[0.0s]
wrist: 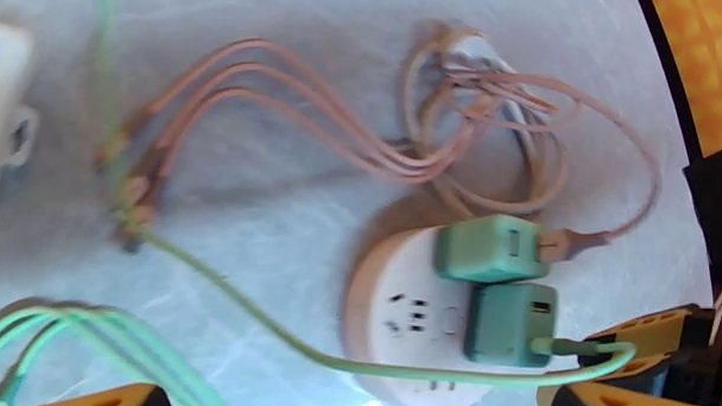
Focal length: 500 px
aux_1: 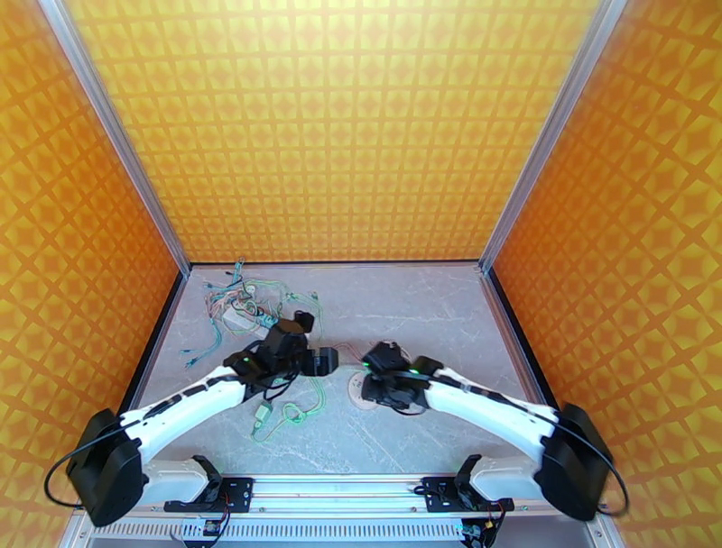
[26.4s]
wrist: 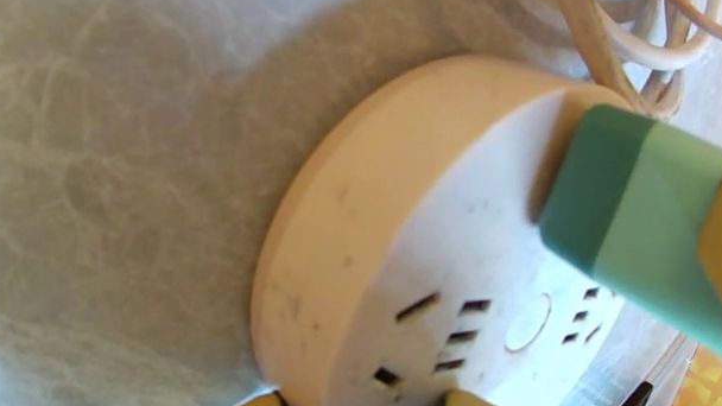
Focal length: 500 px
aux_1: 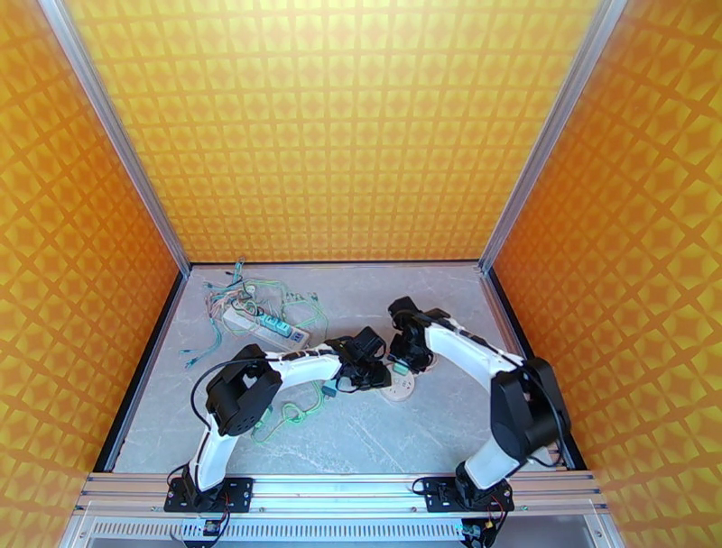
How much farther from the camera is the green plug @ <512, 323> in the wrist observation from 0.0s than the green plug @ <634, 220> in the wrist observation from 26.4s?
15.9 cm

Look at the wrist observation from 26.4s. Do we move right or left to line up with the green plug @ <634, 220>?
right

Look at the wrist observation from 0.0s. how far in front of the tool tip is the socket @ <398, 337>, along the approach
about 10.7 cm

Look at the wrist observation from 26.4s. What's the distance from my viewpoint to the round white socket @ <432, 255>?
about 6.9 cm

